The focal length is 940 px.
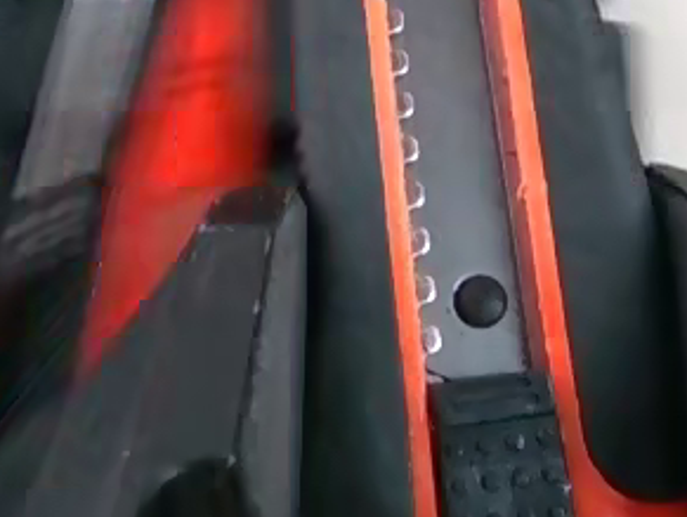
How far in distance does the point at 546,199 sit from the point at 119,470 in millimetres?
46

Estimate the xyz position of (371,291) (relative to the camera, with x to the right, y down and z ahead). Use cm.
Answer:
(0.3, 0.3, 8.4)

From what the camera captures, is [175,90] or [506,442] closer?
[506,442]

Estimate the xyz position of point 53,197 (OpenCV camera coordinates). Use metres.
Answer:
(-0.050, -0.011, 0.165)

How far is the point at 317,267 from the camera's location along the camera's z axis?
0.09 metres

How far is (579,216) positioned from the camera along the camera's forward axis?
85 millimetres

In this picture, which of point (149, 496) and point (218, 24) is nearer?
point (149, 496)

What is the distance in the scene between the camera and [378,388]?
8.1cm

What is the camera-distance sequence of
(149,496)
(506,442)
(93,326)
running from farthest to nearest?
(93,326)
(506,442)
(149,496)

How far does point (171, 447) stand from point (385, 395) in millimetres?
25

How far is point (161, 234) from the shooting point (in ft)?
0.53

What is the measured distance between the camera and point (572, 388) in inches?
3.16

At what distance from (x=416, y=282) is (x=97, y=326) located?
83 millimetres

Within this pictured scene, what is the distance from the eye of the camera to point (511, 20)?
0.302 feet

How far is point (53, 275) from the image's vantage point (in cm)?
16.0

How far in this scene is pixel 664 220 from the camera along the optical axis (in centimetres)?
8.5

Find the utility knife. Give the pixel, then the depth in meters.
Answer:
(452, 175), 0.091 meters

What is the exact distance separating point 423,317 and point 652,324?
0.02 metres
